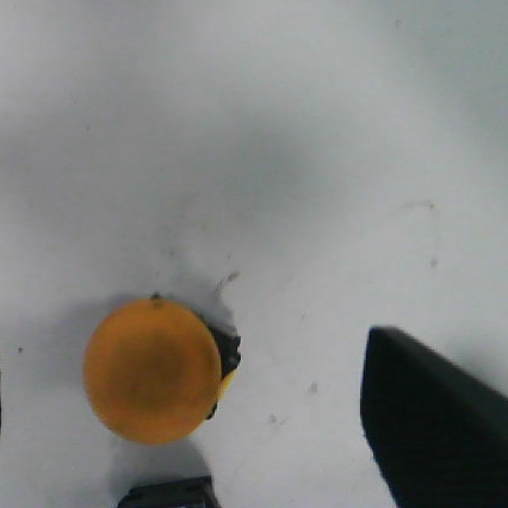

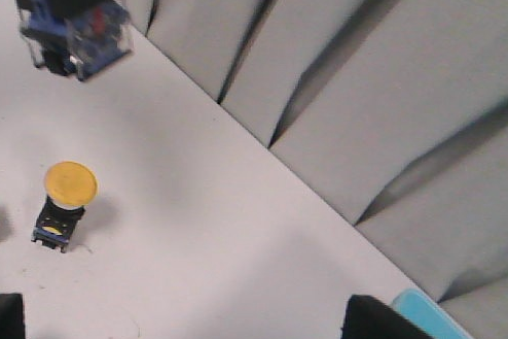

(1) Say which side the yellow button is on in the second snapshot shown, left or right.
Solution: Left
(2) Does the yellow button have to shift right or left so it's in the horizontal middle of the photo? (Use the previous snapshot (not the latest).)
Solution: Right
